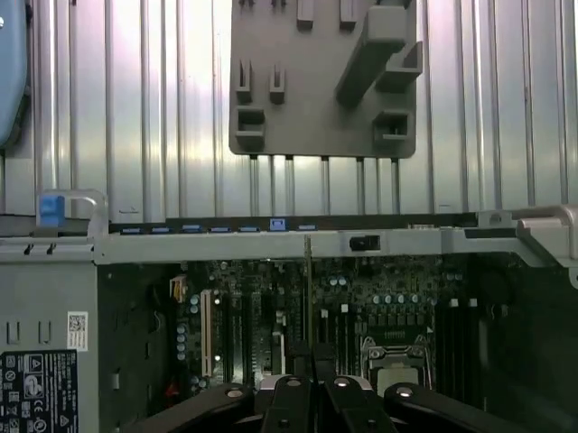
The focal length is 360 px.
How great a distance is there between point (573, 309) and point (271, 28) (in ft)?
1.26

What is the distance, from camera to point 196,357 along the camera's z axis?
1.218ft

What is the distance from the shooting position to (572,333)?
253 mm

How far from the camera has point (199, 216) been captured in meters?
0.40

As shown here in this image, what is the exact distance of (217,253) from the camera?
0.23 m

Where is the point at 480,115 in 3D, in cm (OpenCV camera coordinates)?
(22.2, -12.2, 40.8)

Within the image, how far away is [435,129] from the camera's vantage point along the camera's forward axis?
0.41m

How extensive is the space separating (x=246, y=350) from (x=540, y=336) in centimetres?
26.6

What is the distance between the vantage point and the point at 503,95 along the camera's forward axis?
409 millimetres

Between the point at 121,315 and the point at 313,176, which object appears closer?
the point at 121,315

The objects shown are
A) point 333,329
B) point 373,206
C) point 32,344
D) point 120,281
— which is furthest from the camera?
point 373,206

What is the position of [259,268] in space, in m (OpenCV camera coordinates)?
(-0.029, 0.049, 0.377)

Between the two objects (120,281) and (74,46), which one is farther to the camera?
(74,46)

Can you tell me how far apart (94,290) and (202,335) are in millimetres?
154

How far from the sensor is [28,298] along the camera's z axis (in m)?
0.23

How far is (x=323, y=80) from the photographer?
1.298ft

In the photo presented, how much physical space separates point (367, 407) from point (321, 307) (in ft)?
0.92

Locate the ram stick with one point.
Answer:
(307, 280)
